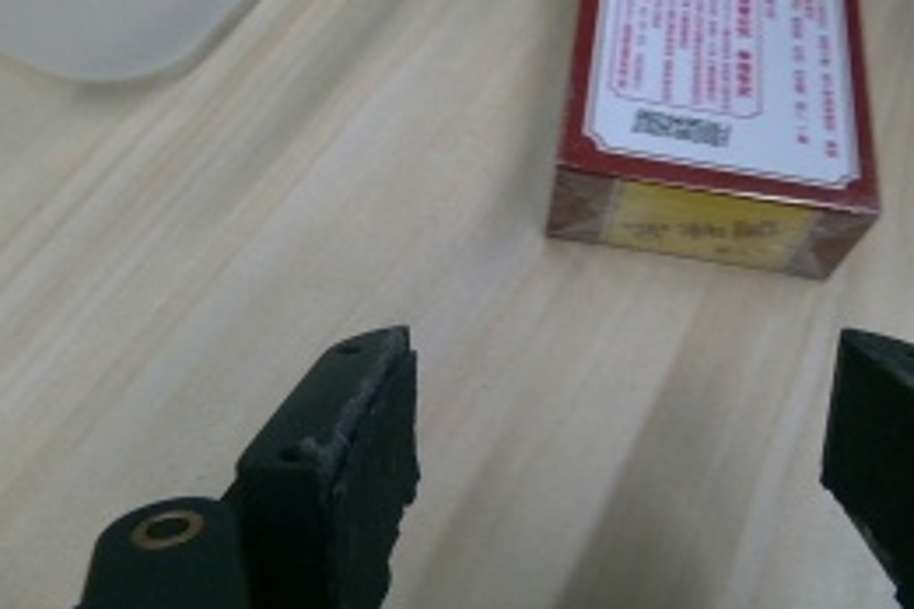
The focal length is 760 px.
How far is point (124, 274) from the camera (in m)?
0.142
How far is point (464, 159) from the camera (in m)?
0.161
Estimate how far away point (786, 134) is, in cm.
14.0
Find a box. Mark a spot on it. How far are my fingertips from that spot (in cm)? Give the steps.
Where the fingertips would meet: at (621, 386), depth ≈ 11.4 cm
Box: at (712, 159), depth ≈ 13.7 cm
Ahead = object depth - fingertip depth = 13.7 - 11.4 = 2.3 cm
Right of the fingertips ≈ 1.8 cm
Down from the fingertips ≈ -3.9 cm
Straight-line distance = √(ahead² + right² + down²) = √(2.3² + 1.8² + (-3.9)²) = 4.9 cm
